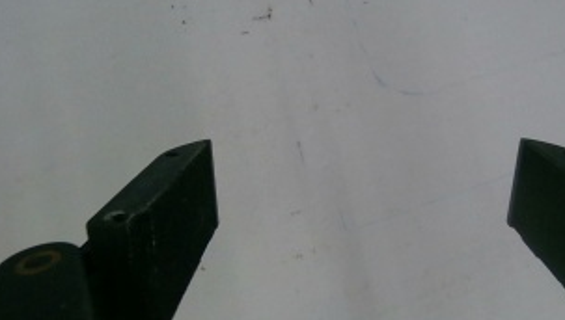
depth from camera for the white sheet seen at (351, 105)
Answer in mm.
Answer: 271 mm.
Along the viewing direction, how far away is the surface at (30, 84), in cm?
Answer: 27.3 cm.
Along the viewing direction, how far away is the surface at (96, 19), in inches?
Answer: 10.9 in.
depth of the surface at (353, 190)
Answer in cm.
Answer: 26.6 cm.
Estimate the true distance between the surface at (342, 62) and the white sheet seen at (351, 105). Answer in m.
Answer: 0.031 m.
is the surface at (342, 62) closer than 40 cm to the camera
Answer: Yep.
